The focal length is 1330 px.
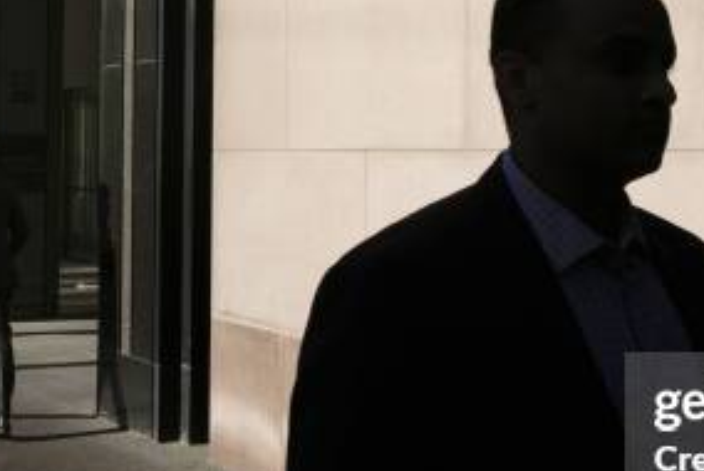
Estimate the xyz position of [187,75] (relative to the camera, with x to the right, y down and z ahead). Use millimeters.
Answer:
(-1183, -1157, 9842)

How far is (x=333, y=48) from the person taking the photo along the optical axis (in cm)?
798

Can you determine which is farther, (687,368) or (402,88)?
(402,88)

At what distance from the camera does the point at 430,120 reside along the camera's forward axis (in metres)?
7.02

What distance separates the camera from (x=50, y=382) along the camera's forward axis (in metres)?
12.4

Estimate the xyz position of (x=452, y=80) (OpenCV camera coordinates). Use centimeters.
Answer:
(52, -80, 686)

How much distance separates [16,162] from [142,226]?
8154 mm

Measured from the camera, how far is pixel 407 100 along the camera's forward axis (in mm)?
7207

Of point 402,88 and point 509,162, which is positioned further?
point 402,88

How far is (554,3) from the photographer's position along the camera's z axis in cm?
222

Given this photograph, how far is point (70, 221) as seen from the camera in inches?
1168

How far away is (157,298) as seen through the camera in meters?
9.89

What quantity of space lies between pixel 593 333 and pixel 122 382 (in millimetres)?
8578

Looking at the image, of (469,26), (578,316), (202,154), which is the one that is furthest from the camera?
(202,154)

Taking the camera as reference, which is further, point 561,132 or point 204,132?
point 204,132

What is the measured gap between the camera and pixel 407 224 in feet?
7.20

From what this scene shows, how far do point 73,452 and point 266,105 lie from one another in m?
2.79

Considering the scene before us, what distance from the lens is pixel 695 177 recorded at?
17.4 ft

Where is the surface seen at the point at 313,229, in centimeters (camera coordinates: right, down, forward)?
(-23, -4, 811)

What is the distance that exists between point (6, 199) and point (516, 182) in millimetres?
8568

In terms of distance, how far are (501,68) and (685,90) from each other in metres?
3.22

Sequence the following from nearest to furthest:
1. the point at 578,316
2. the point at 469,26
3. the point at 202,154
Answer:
the point at 578,316
the point at 469,26
the point at 202,154

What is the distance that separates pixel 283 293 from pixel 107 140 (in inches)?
129
